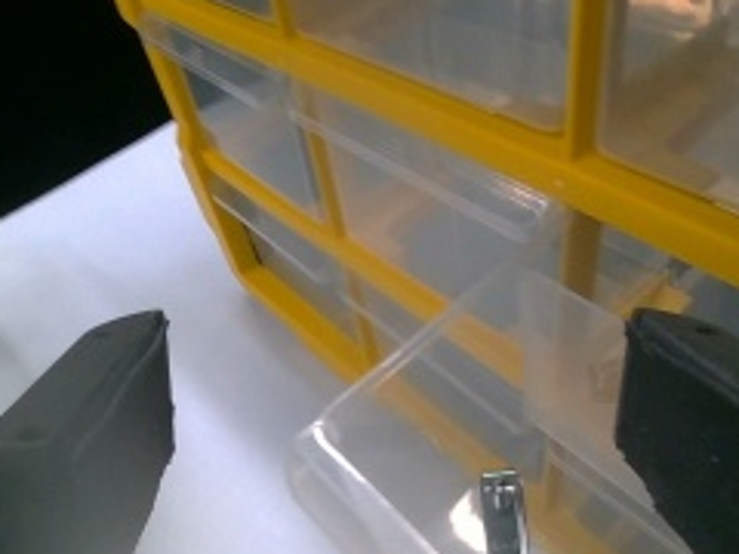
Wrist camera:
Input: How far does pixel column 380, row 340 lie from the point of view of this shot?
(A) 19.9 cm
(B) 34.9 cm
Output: (B) 34.9 cm
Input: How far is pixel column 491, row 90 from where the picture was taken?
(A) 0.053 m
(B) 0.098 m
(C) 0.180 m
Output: (C) 0.180 m
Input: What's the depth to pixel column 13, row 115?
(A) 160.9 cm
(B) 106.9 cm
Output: (B) 106.9 cm
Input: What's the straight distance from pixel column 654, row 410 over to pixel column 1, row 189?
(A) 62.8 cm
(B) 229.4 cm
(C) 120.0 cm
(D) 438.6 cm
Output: (C) 120.0 cm
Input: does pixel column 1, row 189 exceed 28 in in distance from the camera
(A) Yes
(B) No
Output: (A) Yes
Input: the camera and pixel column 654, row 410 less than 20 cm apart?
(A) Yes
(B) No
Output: (A) Yes
